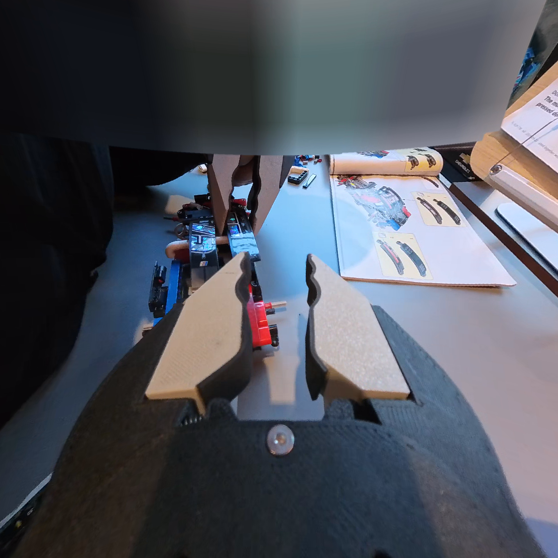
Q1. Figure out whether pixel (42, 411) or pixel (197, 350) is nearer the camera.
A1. Pixel (197, 350).

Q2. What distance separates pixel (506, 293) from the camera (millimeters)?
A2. About 264 millimetres.

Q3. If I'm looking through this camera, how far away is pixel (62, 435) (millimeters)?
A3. About 176 millimetres.

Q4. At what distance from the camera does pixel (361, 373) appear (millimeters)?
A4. About 68 millimetres.

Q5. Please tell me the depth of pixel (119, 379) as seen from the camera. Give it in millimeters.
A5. About 66 millimetres.

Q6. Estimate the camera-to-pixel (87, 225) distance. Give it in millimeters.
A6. About 235 millimetres.

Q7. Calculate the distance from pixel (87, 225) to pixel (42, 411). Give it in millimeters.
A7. About 166 millimetres.

